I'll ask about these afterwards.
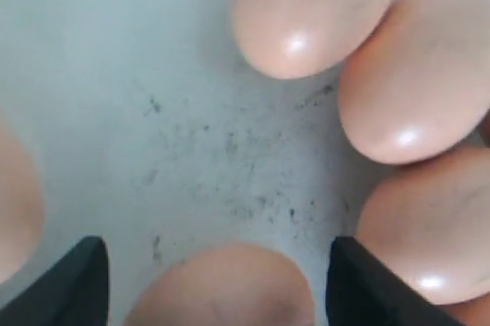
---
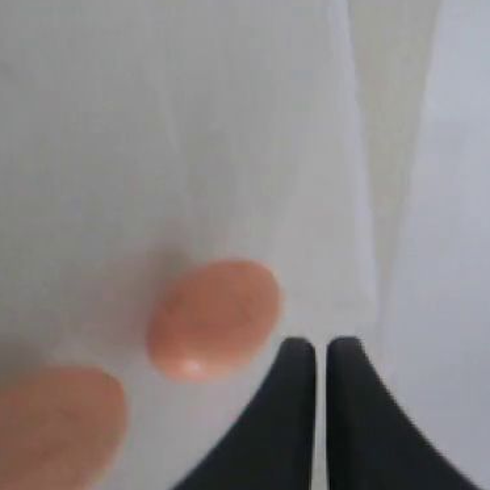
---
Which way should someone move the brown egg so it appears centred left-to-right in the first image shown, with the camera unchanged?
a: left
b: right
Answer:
a
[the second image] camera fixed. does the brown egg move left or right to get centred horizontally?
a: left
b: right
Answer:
b
